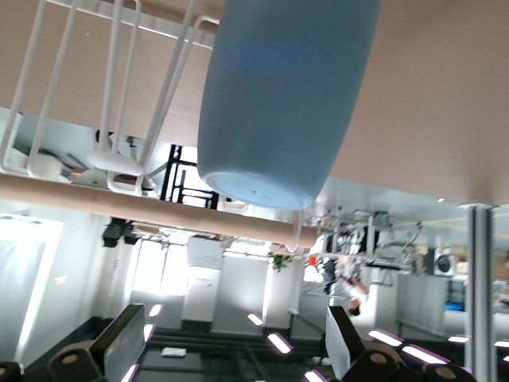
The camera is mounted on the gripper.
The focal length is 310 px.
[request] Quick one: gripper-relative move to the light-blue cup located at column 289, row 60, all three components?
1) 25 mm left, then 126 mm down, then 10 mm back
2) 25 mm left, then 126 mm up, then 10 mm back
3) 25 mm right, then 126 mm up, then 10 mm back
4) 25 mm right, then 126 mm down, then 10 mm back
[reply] 3
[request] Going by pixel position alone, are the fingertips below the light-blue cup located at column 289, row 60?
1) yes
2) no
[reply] 1
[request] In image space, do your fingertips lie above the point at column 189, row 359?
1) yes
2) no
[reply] 1
